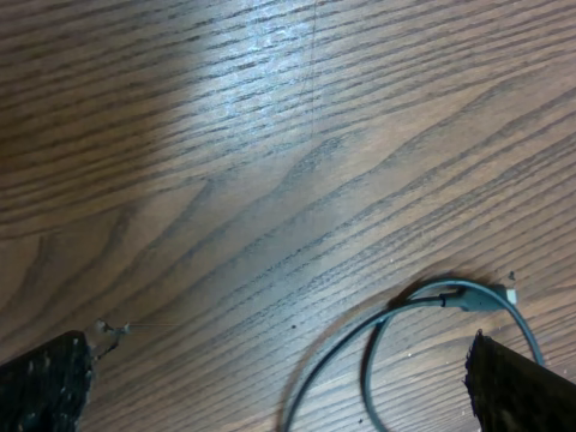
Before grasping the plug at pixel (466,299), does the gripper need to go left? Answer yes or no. No.
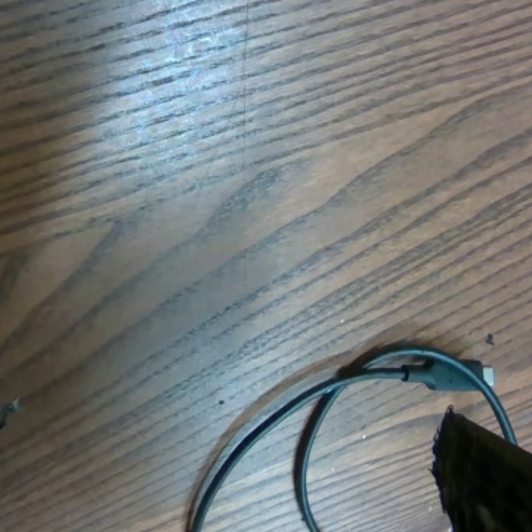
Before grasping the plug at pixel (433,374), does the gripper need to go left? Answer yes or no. No.
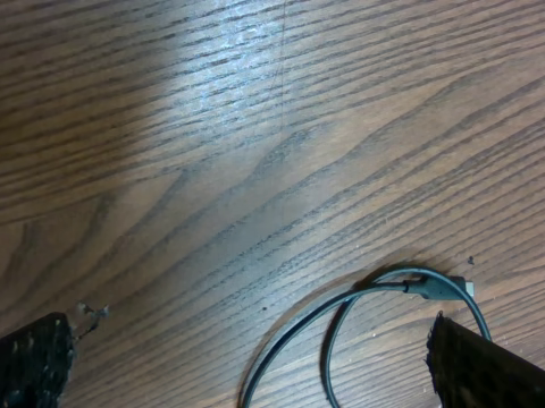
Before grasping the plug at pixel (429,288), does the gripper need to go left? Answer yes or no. No.
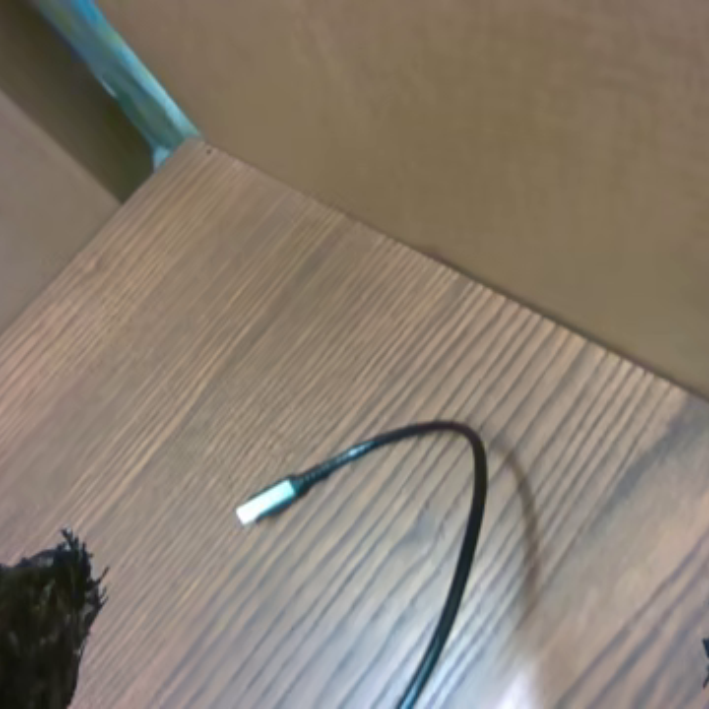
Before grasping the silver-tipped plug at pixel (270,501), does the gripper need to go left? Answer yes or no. Yes.
